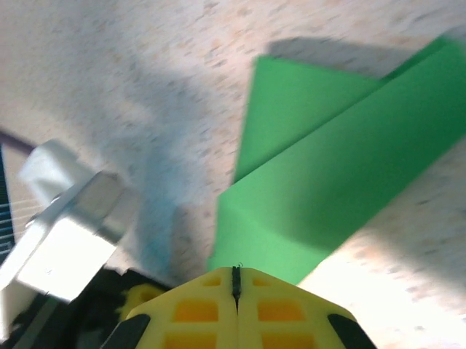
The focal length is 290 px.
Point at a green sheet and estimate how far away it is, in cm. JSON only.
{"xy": [292, 211], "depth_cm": 11.7}
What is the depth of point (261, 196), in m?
0.13
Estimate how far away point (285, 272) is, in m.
0.13
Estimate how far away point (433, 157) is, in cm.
8.4
